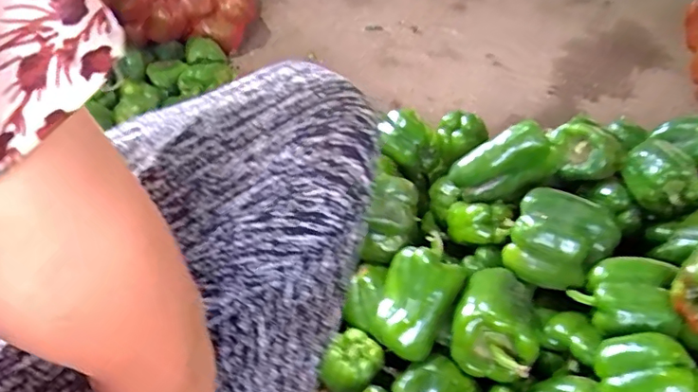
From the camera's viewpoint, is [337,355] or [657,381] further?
[337,355]

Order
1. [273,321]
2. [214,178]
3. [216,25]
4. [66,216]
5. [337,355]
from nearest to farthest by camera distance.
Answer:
[66,216]
[214,178]
[273,321]
[337,355]
[216,25]

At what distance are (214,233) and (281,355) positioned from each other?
0.537ft

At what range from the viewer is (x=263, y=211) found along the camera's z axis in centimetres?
35.5

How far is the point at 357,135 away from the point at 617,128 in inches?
32.88

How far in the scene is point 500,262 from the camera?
680 millimetres

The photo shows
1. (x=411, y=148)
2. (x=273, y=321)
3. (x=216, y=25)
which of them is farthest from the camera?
(x=216, y=25)

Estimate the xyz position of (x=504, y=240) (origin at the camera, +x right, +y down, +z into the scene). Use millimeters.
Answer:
(189, 54, 680)

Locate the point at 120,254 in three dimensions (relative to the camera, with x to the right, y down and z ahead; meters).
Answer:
(-0.092, 0.024, 0.226)

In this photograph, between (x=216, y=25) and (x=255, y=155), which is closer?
(x=255, y=155)

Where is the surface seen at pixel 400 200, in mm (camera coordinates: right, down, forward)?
(67, 5, 720)

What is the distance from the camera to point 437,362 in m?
0.621

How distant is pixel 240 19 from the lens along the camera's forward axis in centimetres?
127.9

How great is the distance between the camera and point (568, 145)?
0.757 meters

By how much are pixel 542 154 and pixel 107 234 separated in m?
0.576

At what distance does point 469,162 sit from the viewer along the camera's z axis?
73.0 cm

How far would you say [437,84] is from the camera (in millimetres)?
1266

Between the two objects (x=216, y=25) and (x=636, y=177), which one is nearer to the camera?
(x=636, y=177)

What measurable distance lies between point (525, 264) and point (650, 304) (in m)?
0.138

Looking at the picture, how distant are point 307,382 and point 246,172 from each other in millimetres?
234

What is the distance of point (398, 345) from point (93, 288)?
17.79 inches

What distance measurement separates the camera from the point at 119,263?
22.6 cm

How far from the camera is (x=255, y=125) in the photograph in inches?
13.91
